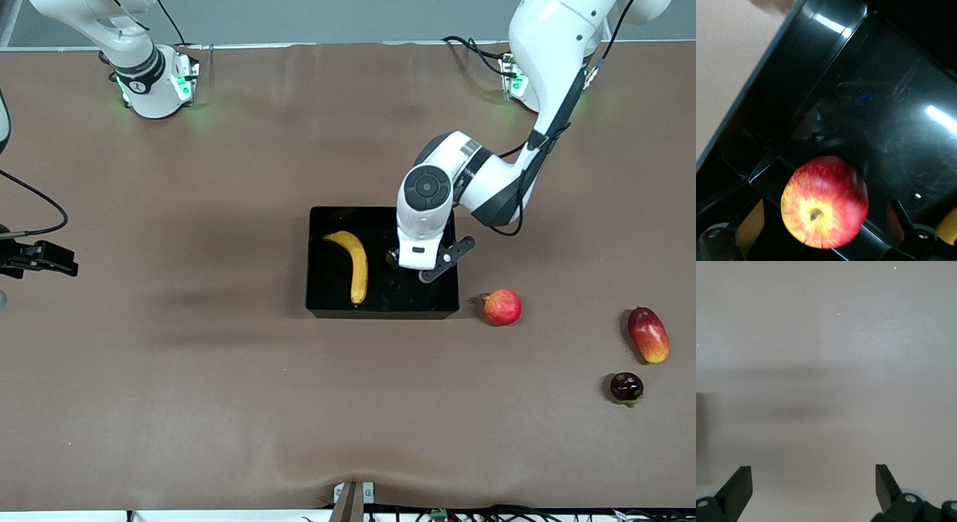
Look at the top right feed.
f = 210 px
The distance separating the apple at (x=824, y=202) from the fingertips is 15 millimeters.
